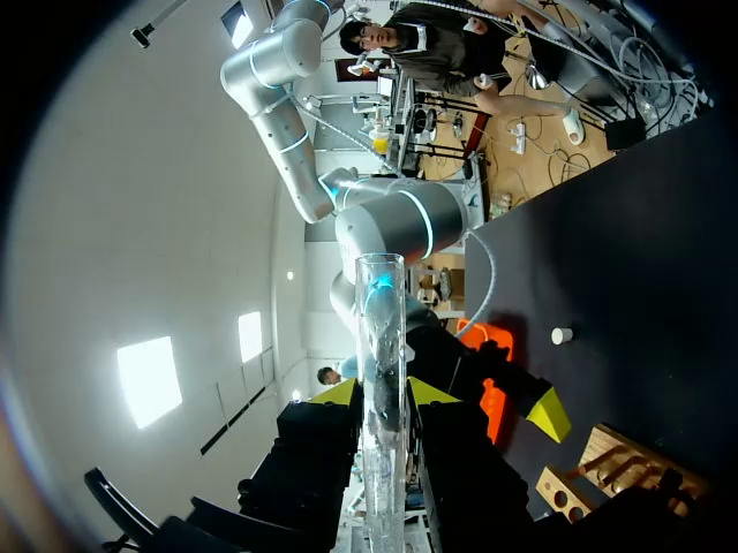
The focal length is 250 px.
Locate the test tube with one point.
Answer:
(377, 310)

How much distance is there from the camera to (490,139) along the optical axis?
172.9 cm

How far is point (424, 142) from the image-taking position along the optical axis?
3.506 meters

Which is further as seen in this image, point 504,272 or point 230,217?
point 230,217

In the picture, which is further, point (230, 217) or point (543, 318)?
point (230, 217)

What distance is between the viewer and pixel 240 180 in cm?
244.4

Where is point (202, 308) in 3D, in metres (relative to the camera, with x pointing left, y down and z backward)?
(1.723, 0.190, -1.895)

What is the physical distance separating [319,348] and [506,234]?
518.0 cm

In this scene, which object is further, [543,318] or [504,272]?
[504,272]

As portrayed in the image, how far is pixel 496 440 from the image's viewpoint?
405mm

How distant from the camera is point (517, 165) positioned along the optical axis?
1411mm

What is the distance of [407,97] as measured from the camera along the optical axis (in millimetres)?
1684

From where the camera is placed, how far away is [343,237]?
0.287 metres

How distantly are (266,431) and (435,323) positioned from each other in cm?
385.1

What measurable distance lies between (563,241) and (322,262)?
522.4 centimetres

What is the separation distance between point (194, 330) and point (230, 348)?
68.4cm

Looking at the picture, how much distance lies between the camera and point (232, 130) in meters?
2.004

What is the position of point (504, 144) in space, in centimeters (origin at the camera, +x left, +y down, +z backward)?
(-98.1, -114.9, -152.6)
